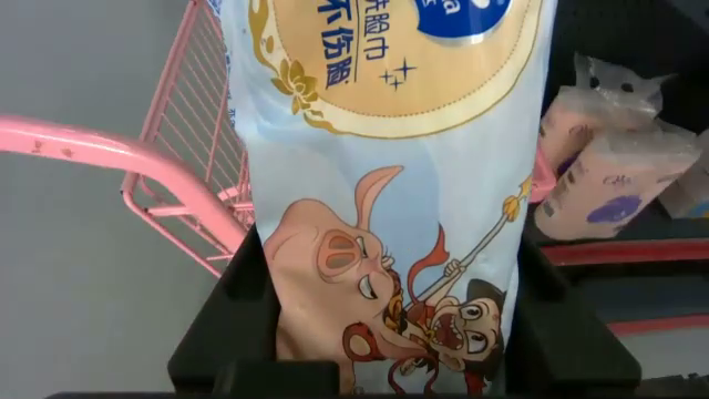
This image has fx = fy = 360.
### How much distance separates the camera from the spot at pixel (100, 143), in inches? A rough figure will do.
9 inches from the camera.

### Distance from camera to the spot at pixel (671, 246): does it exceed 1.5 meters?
No

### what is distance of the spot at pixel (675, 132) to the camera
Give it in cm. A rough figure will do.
It's about 53 centimeters away.

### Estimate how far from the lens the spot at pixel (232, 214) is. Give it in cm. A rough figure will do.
Roughly 31 centimeters from the viewpoint.

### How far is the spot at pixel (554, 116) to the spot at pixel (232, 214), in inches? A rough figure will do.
Approximately 20 inches.

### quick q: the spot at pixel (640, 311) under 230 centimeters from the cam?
Yes

